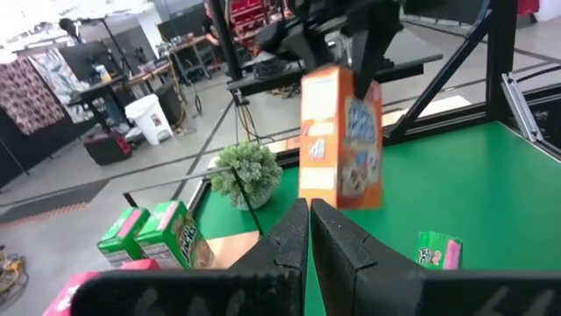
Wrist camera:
For a robot that picked up the orange box @ (339, 118), which way would it carry it to reach the white bin @ (143, 111), left or right in the frame?
=> left
Ignoring left and right, is the pink box @ (143, 262) up or down from the orange box @ (339, 118) in the picture?
=> down
Which direction, right or left, would a robot push the orange box @ (339, 118) to get it to the pink box @ (143, 262)?
=> left
Is the white bin @ (143, 111) thinner than 21cm across?
=> nope
Which direction in the image, down or up, should the white bin @ (143, 111) be moved toward the pink box @ (143, 262)?
=> down
To be at the white bin @ (143, 111), must the orange box @ (339, 118) go farther from the camera or closer to it?
=> farther
Does moving the white bin @ (143, 111) to where the pink box @ (143, 262) is mean moving it farther from the camera or closer to the camera?
=> closer
